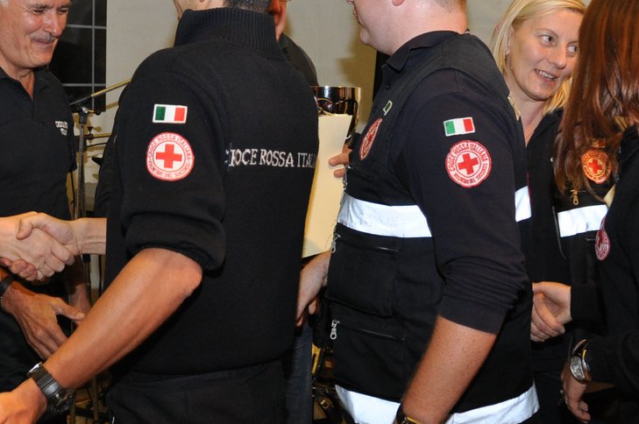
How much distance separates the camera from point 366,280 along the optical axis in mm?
2045

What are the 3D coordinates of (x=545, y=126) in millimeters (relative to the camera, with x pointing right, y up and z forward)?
(703, 267, 2998)

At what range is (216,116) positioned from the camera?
193cm

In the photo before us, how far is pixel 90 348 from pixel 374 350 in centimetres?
62

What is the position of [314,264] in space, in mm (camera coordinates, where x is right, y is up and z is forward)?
(-15, -144, 2651)

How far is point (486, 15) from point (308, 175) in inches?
188

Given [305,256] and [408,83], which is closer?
[408,83]

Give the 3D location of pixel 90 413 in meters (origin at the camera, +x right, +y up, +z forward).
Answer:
(-1.22, -1.07, 5.07)

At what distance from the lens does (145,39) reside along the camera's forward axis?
738 cm

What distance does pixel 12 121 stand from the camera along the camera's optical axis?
2.83 metres

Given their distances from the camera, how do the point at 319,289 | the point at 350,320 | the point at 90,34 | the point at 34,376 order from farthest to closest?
the point at 90,34, the point at 319,289, the point at 350,320, the point at 34,376

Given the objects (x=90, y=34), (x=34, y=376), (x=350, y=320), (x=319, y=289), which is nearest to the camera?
(x=34, y=376)

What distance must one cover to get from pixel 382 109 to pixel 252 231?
1.26ft

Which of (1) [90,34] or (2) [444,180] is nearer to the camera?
(2) [444,180]

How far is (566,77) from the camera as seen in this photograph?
310 cm

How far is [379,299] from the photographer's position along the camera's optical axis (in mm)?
2023

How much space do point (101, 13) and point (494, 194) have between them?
5.67 m

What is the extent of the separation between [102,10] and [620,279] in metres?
5.67

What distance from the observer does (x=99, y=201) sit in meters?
2.72

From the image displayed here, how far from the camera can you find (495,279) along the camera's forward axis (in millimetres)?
1830

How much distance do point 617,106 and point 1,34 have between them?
1.85m

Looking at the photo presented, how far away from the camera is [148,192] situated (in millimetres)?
1835

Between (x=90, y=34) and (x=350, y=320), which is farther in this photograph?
(x=90, y=34)
